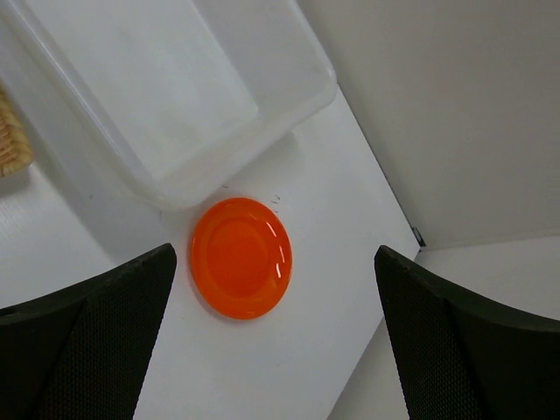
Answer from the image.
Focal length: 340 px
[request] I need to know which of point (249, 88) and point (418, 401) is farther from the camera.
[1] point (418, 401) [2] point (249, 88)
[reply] 2
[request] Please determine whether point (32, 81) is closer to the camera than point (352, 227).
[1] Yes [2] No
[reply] 1
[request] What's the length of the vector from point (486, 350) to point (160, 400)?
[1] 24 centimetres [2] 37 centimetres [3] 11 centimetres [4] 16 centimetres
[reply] 2
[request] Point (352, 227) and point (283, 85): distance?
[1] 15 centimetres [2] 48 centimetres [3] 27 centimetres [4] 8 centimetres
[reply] 3
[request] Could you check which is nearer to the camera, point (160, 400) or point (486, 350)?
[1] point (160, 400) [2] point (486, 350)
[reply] 2
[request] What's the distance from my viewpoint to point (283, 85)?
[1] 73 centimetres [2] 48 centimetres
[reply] 2
